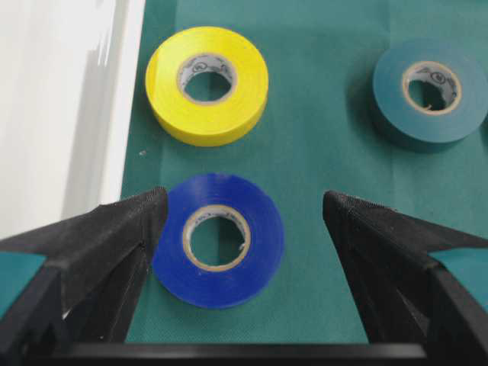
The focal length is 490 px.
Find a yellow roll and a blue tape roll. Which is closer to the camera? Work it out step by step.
Yellow roll: pixel (197, 49), depth ≈ 29.9 cm
Blue tape roll: pixel (216, 286), depth ≈ 25.5 cm
Compare the depths: 25.5 < 29.9
Answer: blue tape roll
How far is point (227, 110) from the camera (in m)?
0.29
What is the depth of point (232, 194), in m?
0.27
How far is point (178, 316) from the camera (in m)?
0.27
